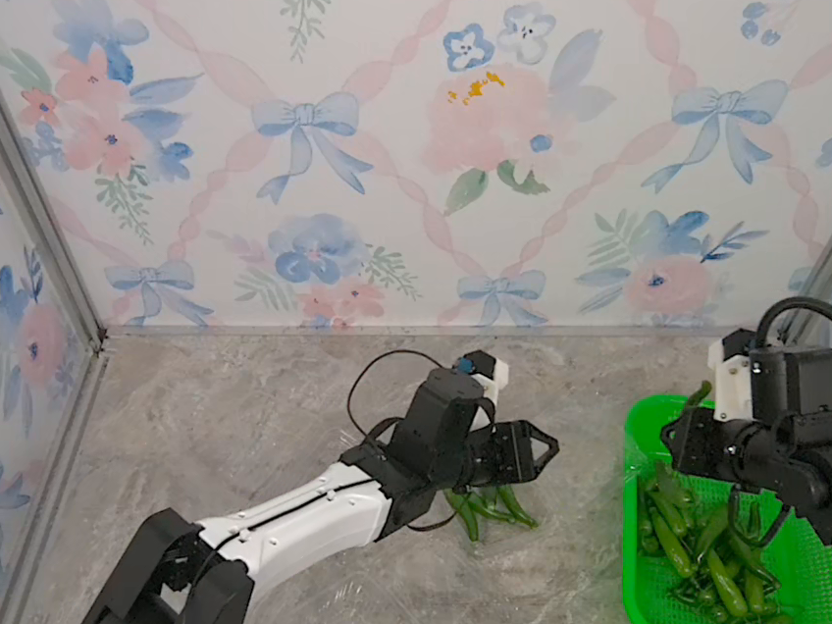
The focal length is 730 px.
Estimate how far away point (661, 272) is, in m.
1.18
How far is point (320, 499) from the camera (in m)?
0.59
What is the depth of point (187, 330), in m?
1.26
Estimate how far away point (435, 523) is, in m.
0.62
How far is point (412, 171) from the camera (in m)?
1.04
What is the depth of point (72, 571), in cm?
96.3
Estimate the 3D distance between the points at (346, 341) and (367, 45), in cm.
46.4
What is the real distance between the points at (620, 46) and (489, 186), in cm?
24.5
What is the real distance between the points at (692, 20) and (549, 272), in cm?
40.4
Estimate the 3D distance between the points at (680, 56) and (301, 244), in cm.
58.1
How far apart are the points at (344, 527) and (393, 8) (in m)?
0.65
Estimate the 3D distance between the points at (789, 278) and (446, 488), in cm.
77.5
